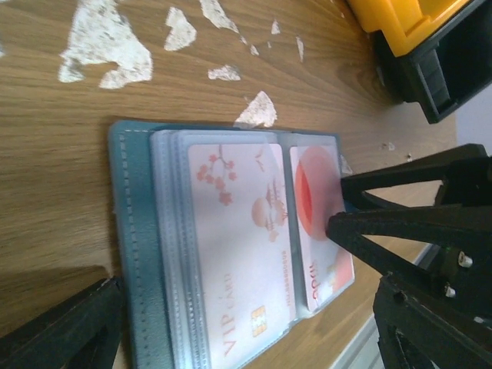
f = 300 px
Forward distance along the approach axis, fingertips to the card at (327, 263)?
About 6.7 centimetres along the axis.
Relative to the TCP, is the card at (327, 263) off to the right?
yes
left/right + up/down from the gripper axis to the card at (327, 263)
Shift 4.7 centimetres to the right and 4.3 centimetres down.
